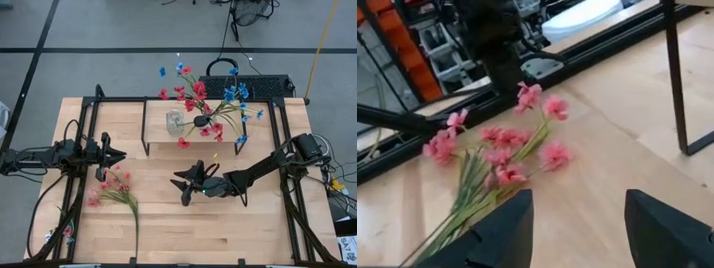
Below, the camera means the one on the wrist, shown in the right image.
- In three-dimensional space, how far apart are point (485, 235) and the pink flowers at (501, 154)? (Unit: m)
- Roughly 0.275m.
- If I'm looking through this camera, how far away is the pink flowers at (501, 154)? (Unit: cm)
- Roughly 34.5cm.
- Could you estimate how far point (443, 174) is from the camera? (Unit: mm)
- Roughly 407mm.
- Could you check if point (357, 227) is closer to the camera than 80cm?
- Yep.
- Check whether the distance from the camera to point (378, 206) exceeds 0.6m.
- Nope.
